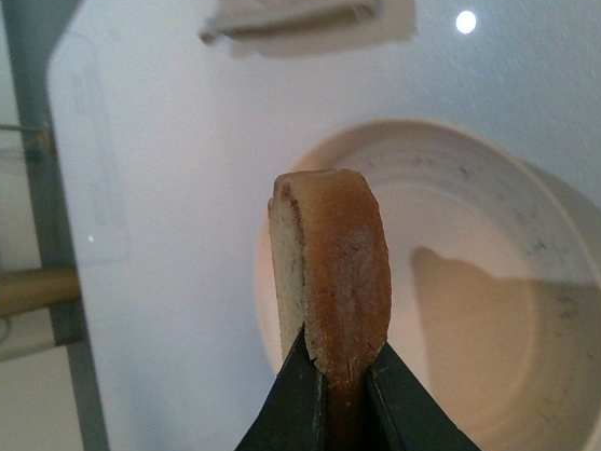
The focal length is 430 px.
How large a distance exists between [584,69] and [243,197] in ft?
0.885

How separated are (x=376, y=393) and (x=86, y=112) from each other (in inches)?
27.27

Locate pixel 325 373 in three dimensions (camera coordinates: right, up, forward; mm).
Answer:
(4, -26, 75)

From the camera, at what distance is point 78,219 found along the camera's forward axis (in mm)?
692

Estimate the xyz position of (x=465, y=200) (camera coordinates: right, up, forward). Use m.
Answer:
(0.092, 0.014, 0.238)

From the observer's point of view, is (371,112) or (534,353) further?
(371,112)

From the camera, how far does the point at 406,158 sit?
10.06 inches

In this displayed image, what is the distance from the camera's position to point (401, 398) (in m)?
0.070

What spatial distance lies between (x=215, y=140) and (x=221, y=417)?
27.6 centimetres

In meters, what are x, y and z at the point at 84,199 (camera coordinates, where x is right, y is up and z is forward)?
(-0.334, 0.041, 0.664)

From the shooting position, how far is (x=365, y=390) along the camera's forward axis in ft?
0.250

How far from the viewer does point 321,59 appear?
31.9 centimetres

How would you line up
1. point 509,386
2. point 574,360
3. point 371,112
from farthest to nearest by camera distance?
point 371,112, point 509,386, point 574,360

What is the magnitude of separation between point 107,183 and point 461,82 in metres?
0.509

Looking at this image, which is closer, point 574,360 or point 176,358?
point 574,360

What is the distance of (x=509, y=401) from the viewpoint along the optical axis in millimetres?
222

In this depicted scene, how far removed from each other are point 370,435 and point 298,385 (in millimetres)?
16

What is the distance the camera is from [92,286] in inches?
25.98

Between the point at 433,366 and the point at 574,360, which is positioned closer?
the point at 574,360

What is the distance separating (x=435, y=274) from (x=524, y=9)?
5.89 inches

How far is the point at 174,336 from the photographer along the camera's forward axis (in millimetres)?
490

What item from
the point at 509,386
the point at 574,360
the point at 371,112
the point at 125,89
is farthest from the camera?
the point at 125,89

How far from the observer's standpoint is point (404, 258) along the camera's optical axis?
26.7cm
